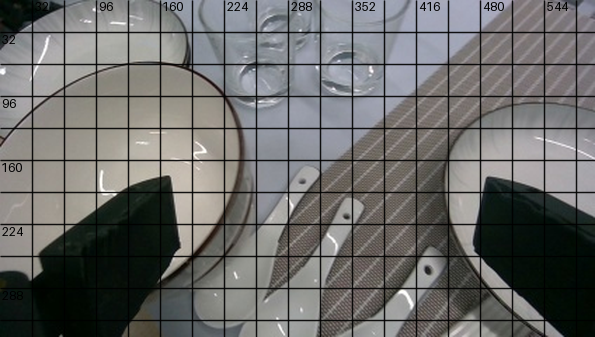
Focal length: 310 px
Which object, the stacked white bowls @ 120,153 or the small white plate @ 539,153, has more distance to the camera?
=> small white plate
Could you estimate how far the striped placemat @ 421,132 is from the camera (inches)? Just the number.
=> 10.5
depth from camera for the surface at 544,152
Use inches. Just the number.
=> 9.7
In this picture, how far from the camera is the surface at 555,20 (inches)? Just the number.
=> 13.0
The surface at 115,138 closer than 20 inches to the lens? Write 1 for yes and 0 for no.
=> 1
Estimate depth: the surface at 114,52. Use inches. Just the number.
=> 12.1
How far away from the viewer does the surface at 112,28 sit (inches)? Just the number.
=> 12.2
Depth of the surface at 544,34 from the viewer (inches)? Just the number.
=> 12.6
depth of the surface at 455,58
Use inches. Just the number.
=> 12.1
